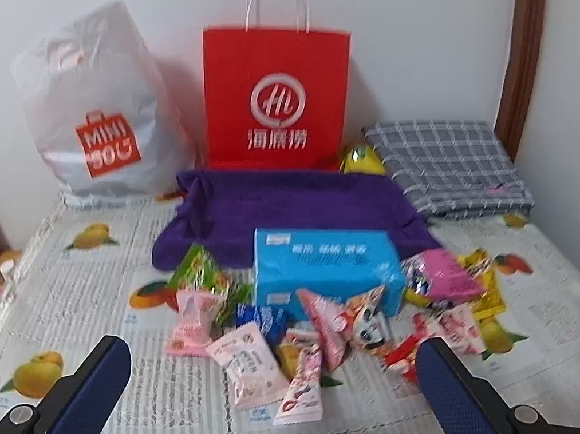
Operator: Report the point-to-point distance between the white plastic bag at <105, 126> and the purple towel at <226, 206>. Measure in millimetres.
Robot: about 225 mm
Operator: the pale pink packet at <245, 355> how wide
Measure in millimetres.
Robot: about 42 mm
